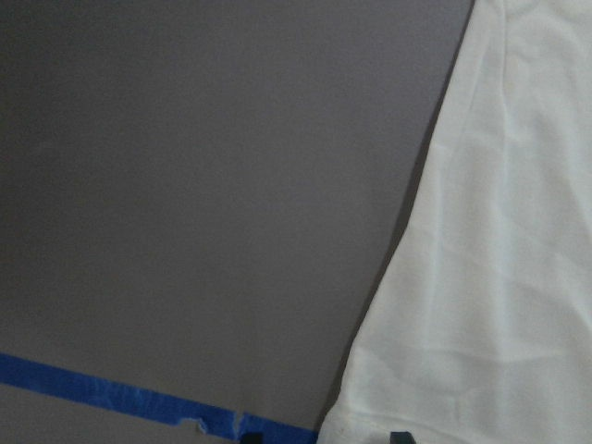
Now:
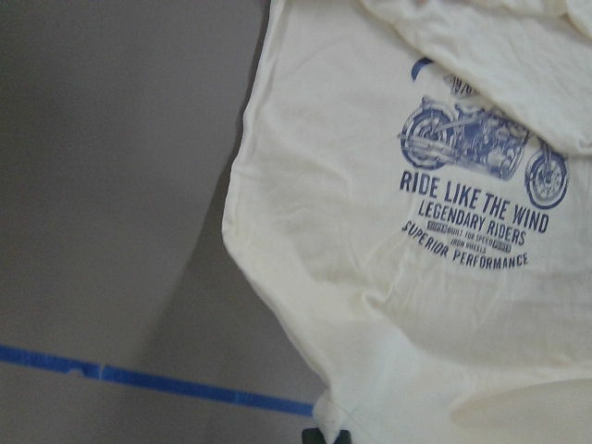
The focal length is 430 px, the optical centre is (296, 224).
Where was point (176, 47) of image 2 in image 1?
out of view
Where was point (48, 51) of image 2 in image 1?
out of view
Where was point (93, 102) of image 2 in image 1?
out of view
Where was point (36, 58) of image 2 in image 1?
out of view
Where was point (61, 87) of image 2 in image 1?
out of view
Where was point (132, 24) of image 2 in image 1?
out of view
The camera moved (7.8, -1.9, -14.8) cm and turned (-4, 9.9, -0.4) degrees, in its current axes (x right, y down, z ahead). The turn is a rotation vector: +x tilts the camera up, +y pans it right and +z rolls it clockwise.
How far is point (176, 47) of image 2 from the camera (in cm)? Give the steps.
Match in image 1: out of view, so can't triangulate
Estimated depth ≈ 29.6 cm
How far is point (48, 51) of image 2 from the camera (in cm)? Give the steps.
Match in image 1: out of view, so can't triangulate
Estimated depth ≈ 27.5 cm
